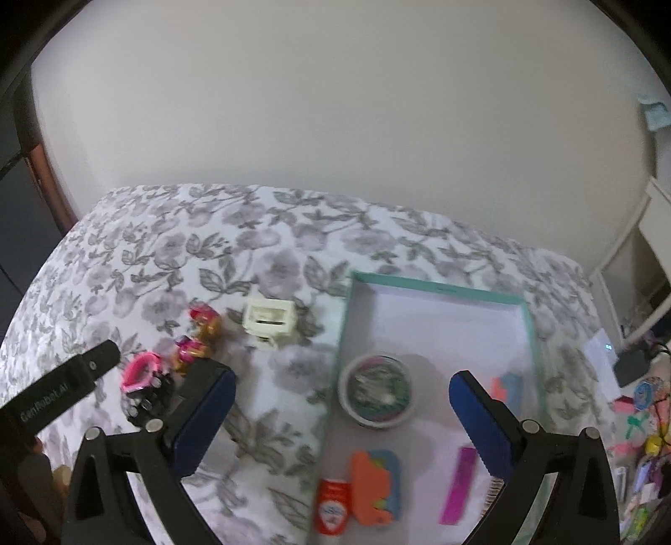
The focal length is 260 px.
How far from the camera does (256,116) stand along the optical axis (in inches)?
14.37

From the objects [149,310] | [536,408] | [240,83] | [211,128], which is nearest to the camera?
[536,408]

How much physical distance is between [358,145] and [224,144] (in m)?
0.27

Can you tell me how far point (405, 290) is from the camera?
29.5 cm

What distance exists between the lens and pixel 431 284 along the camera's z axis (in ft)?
0.93

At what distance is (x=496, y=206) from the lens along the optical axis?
0.38 m

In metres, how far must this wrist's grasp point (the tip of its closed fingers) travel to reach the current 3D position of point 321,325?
0.15

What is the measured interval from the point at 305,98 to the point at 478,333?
43.2cm

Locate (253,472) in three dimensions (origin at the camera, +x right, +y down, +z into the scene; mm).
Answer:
(-79, 162, 185)

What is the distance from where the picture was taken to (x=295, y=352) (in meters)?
0.26

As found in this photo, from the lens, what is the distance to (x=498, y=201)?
0.37m

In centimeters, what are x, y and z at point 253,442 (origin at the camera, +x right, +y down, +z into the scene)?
(-8.0, 13.7, 20.3)

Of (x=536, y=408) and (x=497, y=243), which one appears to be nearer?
(x=536, y=408)

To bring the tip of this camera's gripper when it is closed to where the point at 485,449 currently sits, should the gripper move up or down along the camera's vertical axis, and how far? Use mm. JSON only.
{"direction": "down", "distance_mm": 21}

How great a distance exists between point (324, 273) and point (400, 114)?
10.88 inches

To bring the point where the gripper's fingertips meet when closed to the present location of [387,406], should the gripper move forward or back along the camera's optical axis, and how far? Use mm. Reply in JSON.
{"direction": "forward", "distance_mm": 71}

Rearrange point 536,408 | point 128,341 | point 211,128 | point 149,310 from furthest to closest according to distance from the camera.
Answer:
1. point 211,128
2. point 149,310
3. point 128,341
4. point 536,408

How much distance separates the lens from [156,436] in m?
0.06

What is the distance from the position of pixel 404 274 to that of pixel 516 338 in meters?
0.17

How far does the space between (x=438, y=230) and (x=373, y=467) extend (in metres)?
0.35

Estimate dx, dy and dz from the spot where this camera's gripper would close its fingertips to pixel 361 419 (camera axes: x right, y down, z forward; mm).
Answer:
(16, 63, 61)

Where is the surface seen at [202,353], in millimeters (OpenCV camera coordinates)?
(-134, 56, 222)

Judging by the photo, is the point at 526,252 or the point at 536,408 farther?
the point at 526,252

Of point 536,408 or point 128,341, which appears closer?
point 536,408

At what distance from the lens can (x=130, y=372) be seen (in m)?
0.22

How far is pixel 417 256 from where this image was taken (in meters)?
0.35

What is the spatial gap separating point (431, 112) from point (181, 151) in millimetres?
523
